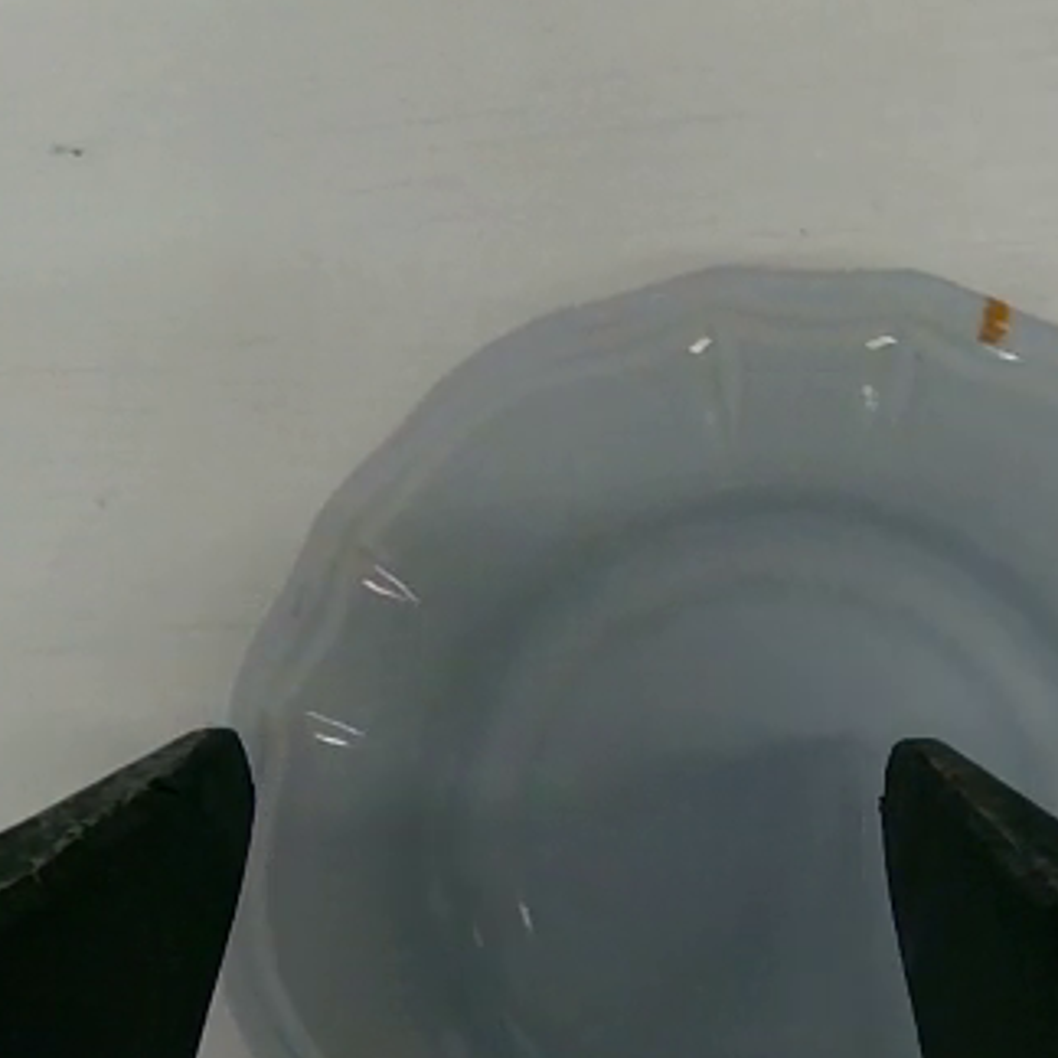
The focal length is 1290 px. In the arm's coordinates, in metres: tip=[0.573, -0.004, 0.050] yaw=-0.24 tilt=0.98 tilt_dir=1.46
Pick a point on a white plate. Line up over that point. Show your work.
White plate: pixel (720, 533)
Spot straight below the gripper: (615, 756)
Error right in the image ≈ 0.015 m
Error up in the image ≈ 0.031 m
Image right, in the arm's axes = (cos(yaw), sin(yaw)) = (cos(-0.24), sin(-0.24)) = (0.971, -0.238)
Image up, in the arm's axes = (-sin(yaw), cos(yaw)) = (0.238, 0.971)
Move = error right * image right + error up * image up = 0.015 * (0.971, -0.238) + 0.031 * (0.238, 0.971) = (0.022, 0.027) m
Target = tip + move = (0.573, -0.004) + (0.022, 0.027) = (0.595, 0.023) m
Length of the move = sqrt(0.022^2 + 0.027^2) = 0.035 m
Lined up before moving (within 0.02 m)? 0.035 >= 0.02, so no
